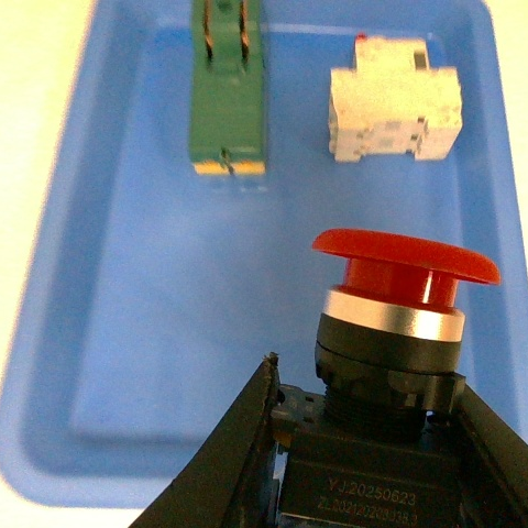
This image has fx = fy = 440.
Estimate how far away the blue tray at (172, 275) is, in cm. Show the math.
Actual size ≈ 25.4 cm
Opposite edges: (33, 264), (516, 205)
Size in pixels = √((516 − 33)² + (264 − 205)²) = 487 px
Distance from the camera = focal length × actual size / size in pixels = 440 × 25.4 / 487 = 22.9 cm
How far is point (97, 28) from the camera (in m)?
0.267
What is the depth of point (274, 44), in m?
0.306
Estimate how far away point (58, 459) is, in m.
0.198
